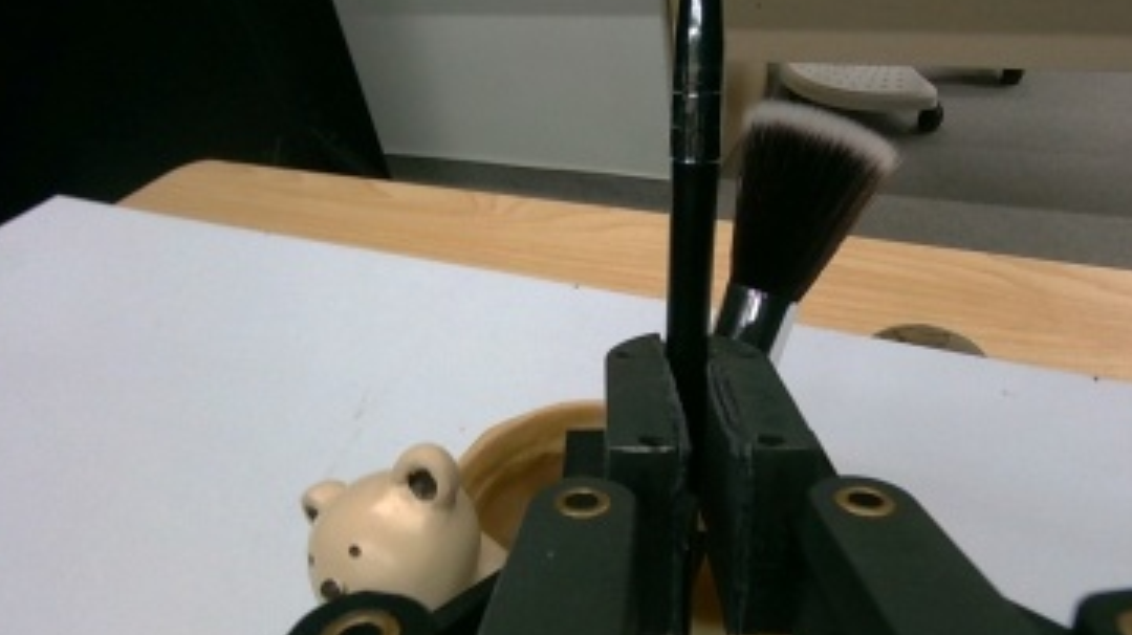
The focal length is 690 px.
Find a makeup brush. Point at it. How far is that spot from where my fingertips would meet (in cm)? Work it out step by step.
Where the fingertips would meet: pixel (675, 391), depth ≈ 11.2 cm
Makeup brush: pixel (819, 161), depth ≈ 8.8 cm
Forward = object depth − fingertip depth = 8.8 − 11.2 = -2.4 cm
Right of the fingertips ≈ 1.7 cm
Down from the fingertips ≈ -3.1 cm
Straight-line distance = √(forward² + right² + down²) = √((-2.4)² + 1.7² + (-3.1)²) = 4.3 cm
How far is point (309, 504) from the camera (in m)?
0.108
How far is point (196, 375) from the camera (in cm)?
29.6
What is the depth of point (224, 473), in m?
0.250
